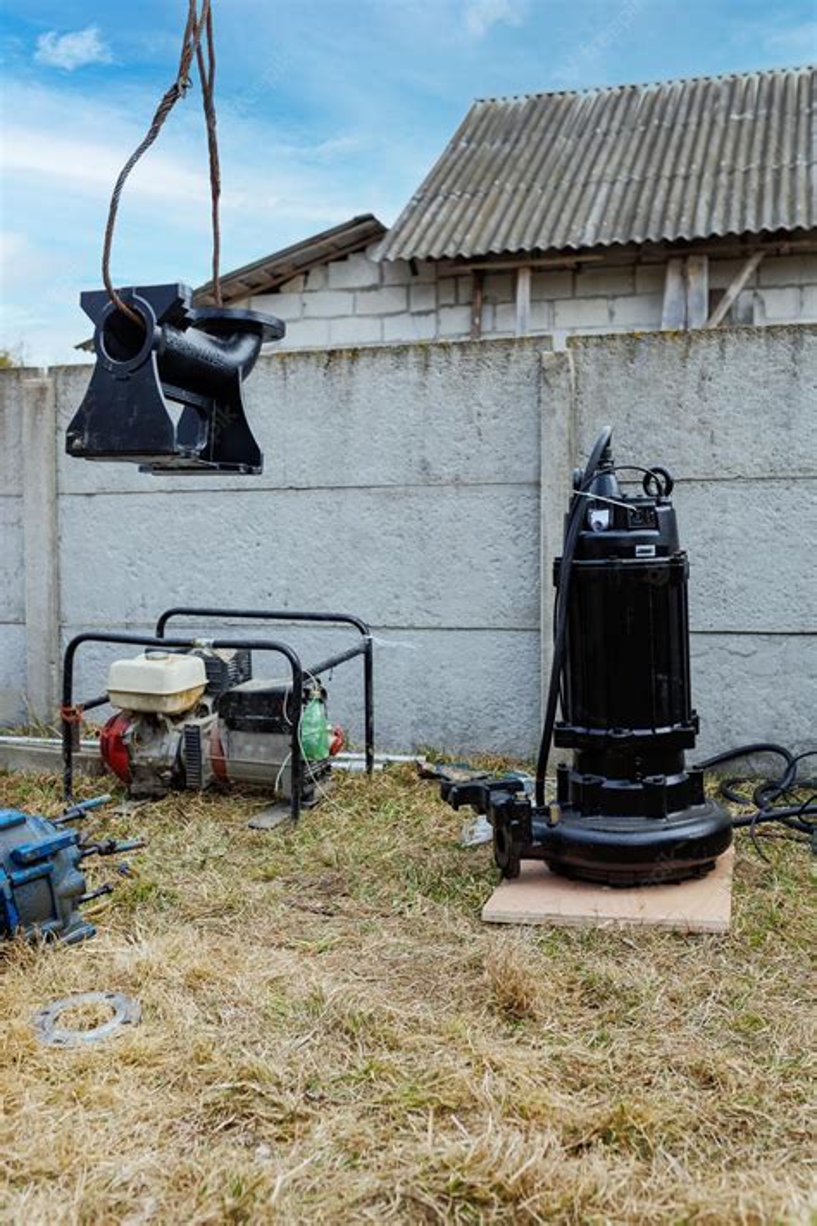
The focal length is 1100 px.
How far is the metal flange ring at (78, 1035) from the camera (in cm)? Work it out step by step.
Opposite edges: (35, 1025), (140, 1012)
True size ≈ 21.7 cm
Apparent size = √((140 − 35)² + (1025 − 1012)²) = 106 px
Depth = focal length × true size / apparent size = 1100 × 21.7 / 106 = 225.2 cm
